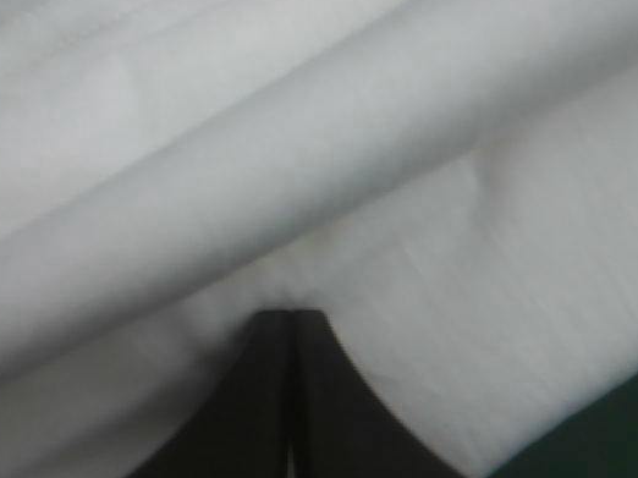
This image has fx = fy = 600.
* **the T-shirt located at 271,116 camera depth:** 10.3 cm
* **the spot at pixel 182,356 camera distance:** 11.7 cm
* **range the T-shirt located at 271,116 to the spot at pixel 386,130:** 2.0 cm
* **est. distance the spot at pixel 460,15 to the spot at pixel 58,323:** 8.7 cm
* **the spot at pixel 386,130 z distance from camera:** 10.6 cm
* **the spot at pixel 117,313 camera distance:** 10.2 cm
